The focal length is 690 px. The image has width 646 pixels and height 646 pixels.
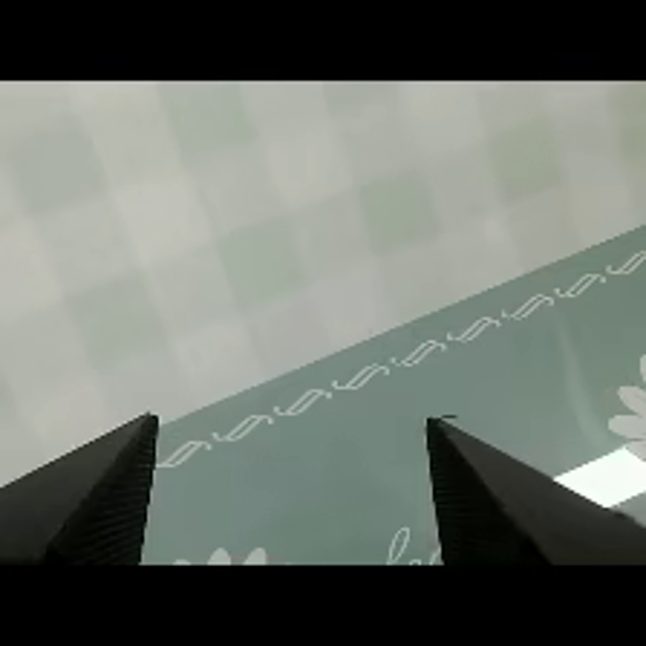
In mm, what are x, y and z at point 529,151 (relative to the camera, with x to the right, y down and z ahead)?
(124, -100, 377)

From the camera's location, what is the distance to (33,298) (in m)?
0.330

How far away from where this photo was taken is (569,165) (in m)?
0.384

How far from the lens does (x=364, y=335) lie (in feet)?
1.220

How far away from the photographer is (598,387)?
409 mm

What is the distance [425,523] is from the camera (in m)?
0.396

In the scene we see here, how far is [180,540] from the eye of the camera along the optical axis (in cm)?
36.4

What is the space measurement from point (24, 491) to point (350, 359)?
29.3cm

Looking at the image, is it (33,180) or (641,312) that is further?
(641,312)

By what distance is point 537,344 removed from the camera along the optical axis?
0.396 metres

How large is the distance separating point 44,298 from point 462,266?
21.7cm

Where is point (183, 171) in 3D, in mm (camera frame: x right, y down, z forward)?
(-57, -79, 337)

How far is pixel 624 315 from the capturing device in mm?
406

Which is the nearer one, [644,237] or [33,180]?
[33,180]

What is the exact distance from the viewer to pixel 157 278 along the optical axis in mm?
342

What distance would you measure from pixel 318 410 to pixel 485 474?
0.280 meters

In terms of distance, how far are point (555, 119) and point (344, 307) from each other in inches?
6.10

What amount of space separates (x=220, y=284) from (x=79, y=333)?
0.073 meters

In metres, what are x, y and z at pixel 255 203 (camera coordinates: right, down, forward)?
(-0.023, -0.066, 0.348)
